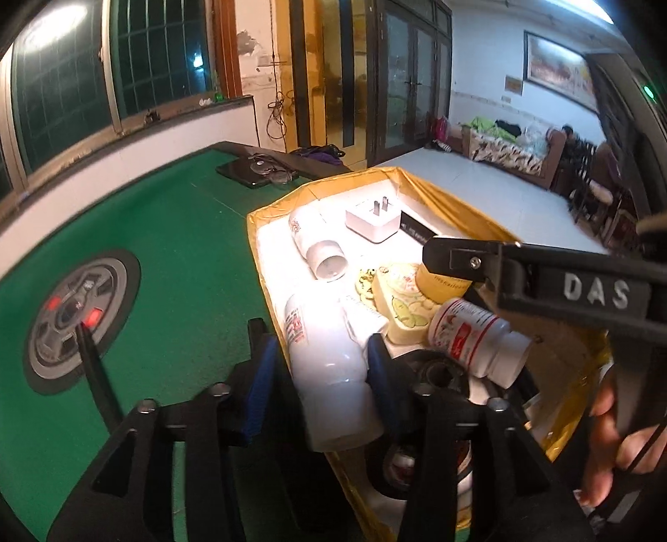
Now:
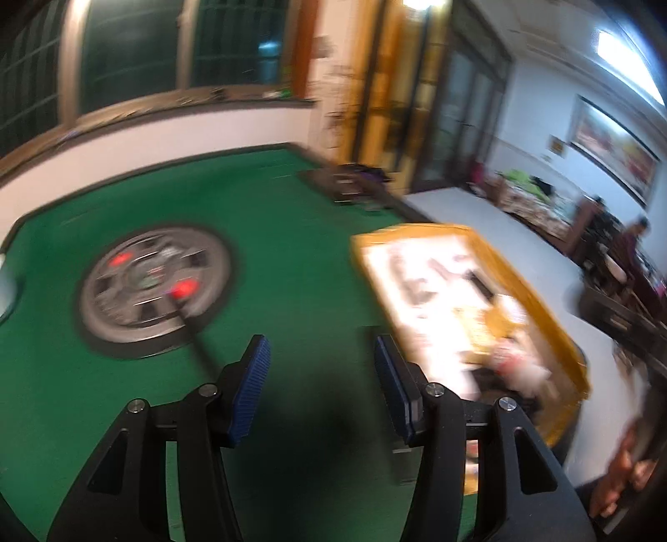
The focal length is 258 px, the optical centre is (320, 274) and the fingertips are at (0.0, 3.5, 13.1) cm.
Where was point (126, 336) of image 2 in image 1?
[55, 372]
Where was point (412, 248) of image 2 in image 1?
[318, 208]
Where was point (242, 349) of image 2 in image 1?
[129, 369]
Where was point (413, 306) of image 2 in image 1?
[317, 280]
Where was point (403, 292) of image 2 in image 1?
[306, 265]
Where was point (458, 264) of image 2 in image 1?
[385, 214]
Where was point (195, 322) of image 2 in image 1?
[97, 349]
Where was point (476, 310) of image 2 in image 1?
[408, 266]
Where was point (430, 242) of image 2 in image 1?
[346, 196]
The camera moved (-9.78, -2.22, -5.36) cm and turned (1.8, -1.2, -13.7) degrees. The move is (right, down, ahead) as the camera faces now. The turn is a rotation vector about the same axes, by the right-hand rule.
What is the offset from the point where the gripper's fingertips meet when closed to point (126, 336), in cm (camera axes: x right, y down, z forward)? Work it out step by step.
In image 1: (55, 372)
Lens distortion: too large to triangulate
Depth by eye ≈ 19.5 cm
Right of the camera ≈ -19.1 cm
Down from the camera ≈ 6.1 cm
From the fingertips = (right, down, depth) - fingertips = (-19.1, 6.1, 19.5) - (0.0, 3.5, 13.1) = (-19.1, 2.6, 6.4) cm
Would closing now pinch that exact spot? no
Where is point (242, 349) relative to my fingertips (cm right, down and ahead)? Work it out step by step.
In image 1: (129, 369)
Lens distortion: too large to triangulate
Depth by eye ≈ 21.5 cm
Right of the camera ≈ -6.9 cm
Down from the camera ≈ 6.7 cm
From the fingertips = (right, down, depth) - fingertips = (-6.9, 6.7, 21.5) - (0.0, 3.5, 13.1) = (-6.9, 3.2, 8.4) cm
Would closing now pinch that exact spot? no
